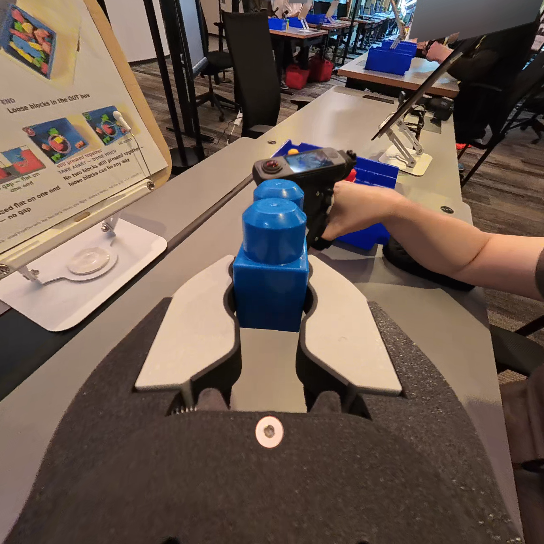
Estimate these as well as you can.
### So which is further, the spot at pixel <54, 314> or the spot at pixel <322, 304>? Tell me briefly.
It would be the spot at pixel <54, 314>.

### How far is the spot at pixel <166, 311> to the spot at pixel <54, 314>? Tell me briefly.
~15 inches

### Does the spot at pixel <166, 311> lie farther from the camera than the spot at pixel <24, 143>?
No.

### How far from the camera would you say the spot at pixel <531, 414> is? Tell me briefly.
The camera is 13 inches from the spot at pixel <531, 414>.

